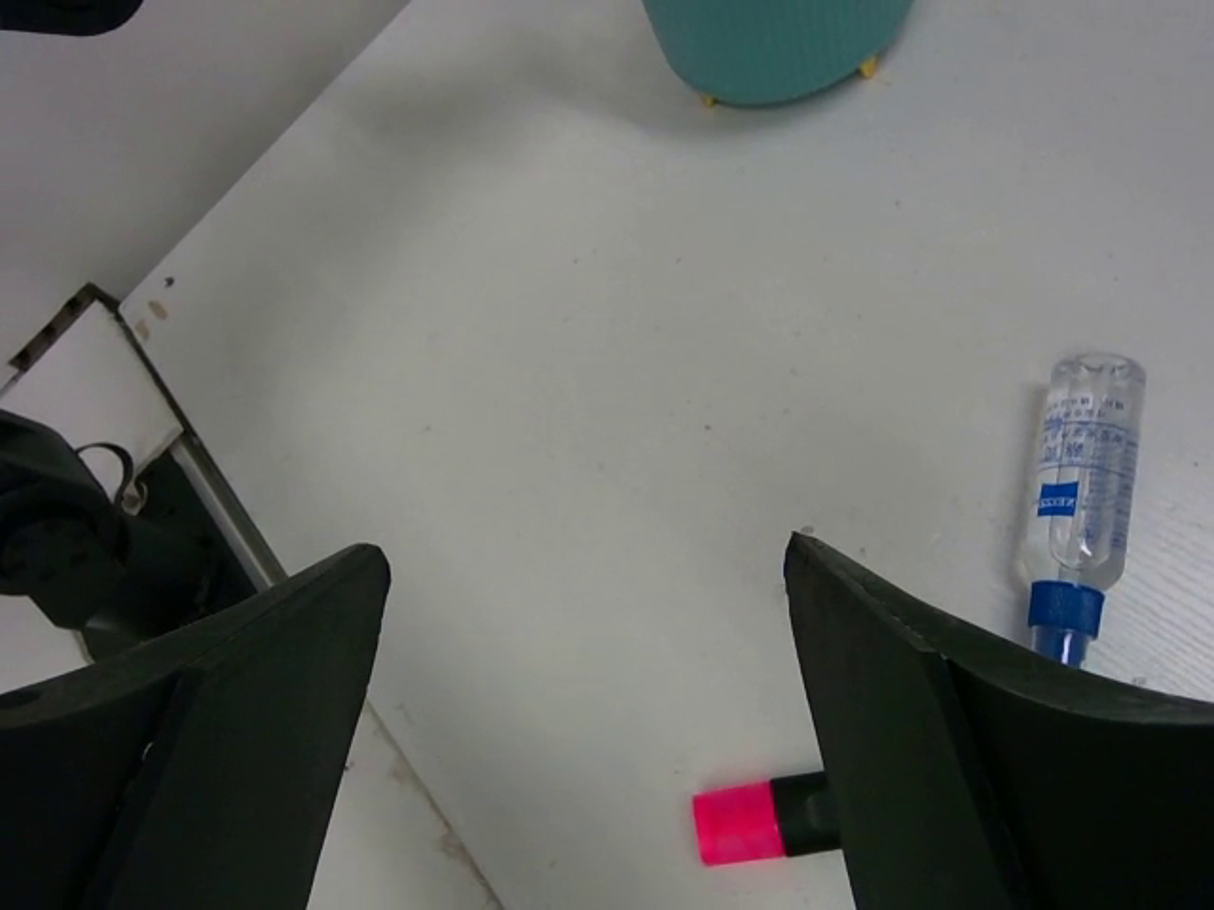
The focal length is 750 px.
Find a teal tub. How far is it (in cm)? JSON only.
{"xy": [744, 52], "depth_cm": 37.4}
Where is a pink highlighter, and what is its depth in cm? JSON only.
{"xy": [782, 816], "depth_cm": 27.5}
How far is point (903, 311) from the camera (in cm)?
34.9
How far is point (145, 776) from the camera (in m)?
0.073
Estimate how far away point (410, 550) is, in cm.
40.1
